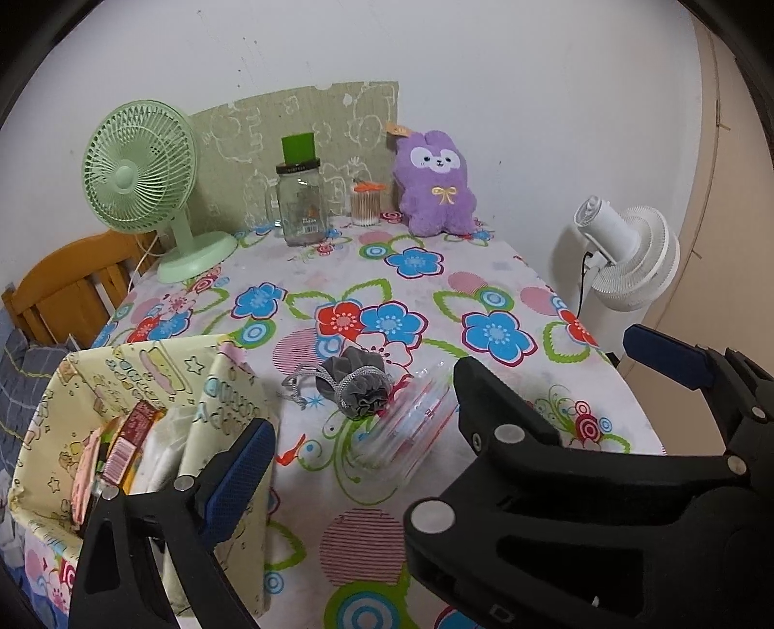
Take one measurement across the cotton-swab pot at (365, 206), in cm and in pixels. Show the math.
Physical size: about 5.6 cm
Edge pixels: (350, 201), (381, 206)
Size in the image = sqrt((381 - 350)^2 + (206 - 201)^2) = 31 px
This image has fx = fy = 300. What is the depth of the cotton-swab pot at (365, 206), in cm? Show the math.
Distance from the camera = focal length * physical size / size in the image = 300 * 5.6 / 31 = 54.2 cm
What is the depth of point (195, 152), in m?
0.286
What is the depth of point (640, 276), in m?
0.464
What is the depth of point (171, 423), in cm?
13.1
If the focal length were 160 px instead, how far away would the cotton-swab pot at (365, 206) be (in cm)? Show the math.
Distance from the camera = focal length * physical size / size in the image = 160 * 5.6 / 31 = 28.9 cm
